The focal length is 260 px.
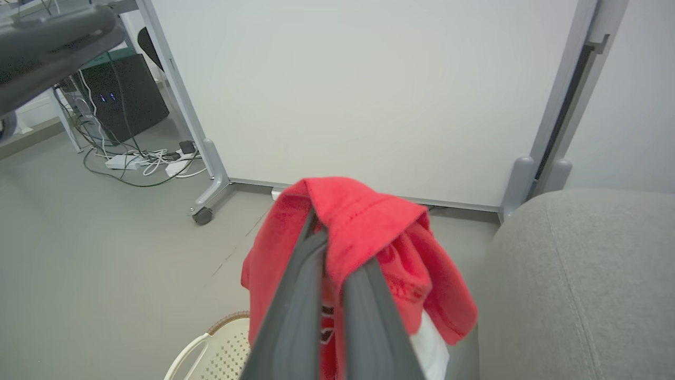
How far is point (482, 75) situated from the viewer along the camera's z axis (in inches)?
20.89

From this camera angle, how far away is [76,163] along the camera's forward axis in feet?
4.826

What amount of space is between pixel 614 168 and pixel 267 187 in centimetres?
102.7

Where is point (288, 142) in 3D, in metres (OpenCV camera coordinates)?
(-0.145, -0.143, 0.797)

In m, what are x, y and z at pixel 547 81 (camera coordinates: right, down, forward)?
(0.426, -0.216, 0.499)

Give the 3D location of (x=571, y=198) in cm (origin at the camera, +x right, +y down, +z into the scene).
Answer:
(32.1, 1.4, 33.8)

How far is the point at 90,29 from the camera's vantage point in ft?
0.303

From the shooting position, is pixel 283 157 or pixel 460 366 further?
pixel 283 157

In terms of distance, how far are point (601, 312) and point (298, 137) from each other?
713 millimetres

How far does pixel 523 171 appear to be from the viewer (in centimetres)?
61.6

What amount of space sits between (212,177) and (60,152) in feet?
4.896

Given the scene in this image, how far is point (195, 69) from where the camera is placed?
745 millimetres

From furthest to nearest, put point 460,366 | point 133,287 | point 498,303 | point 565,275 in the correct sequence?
point 133,287 > point 460,366 > point 498,303 > point 565,275

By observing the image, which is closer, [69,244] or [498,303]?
[498,303]

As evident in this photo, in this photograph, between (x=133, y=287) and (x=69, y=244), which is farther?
(x=69, y=244)

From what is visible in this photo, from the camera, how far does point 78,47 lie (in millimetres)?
94

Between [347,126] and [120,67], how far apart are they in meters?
1.823

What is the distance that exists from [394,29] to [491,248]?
1.541ft

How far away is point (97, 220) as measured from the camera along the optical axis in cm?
99.5

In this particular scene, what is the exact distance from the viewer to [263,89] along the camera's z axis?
0.715m

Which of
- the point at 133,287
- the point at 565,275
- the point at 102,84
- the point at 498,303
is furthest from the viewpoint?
the point at 102,84

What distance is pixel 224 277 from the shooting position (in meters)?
0.709

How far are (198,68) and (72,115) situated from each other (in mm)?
1419
